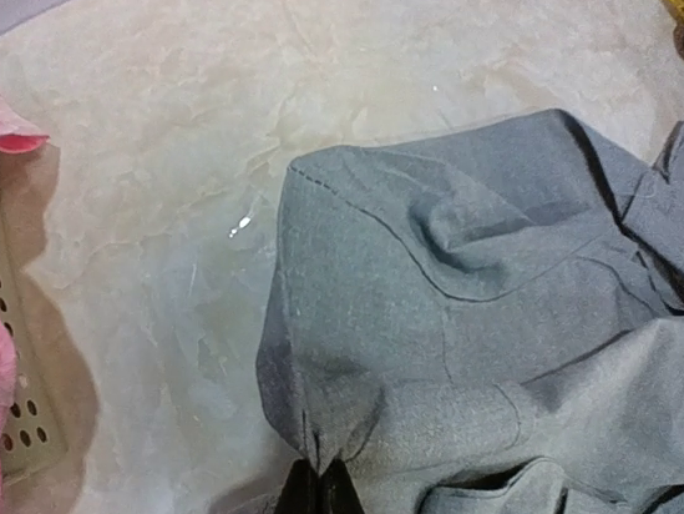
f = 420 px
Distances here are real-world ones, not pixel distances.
> From the spot at (573,206), how far is the spot at (480,376)?
0.120 metres
> I want to know how far the spot at (480,376) is from the camera.
0.190 metres
> Find the depth of the spot at (290,223).
0.196 metres
> Which has the lower depth value, the spot at (122,251) or the spot at (637,77)?
the spot at (122,251)
> Which one is less deep in the scene, the spot at (474,342) or the spot at (573,206)?
the spot at (474,342)
> Tell me the distance from the camera to the spot at (365,207).
0.207 metres
